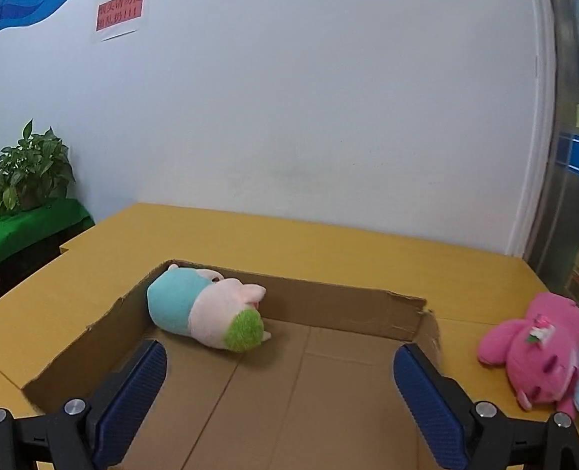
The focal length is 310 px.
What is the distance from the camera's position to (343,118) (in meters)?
0.81

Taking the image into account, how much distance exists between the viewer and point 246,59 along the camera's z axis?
790 millimetres

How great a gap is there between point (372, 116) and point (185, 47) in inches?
24.16

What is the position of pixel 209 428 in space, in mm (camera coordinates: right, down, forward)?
(-92, 224, 297)

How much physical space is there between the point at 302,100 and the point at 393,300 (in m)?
0.61

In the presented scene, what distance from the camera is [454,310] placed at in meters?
0.55

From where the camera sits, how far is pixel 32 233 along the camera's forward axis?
34.20 inches

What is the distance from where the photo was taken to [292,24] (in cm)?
72.5

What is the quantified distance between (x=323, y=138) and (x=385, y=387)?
0.68 m

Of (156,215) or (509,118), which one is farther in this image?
(156,215)

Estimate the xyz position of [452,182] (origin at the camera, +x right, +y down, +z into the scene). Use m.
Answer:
(0.481, -0.160, 0.809)

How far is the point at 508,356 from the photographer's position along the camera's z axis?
366 mm

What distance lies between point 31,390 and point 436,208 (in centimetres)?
99.7

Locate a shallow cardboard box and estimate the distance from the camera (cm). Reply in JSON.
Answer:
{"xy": [356, 305], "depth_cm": 46.6}

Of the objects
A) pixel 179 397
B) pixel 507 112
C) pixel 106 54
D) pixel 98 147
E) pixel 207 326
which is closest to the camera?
pixel 179 397

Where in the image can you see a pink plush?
(536, 345)

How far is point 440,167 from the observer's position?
2.628 feet

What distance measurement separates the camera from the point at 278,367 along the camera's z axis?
0.40 metres
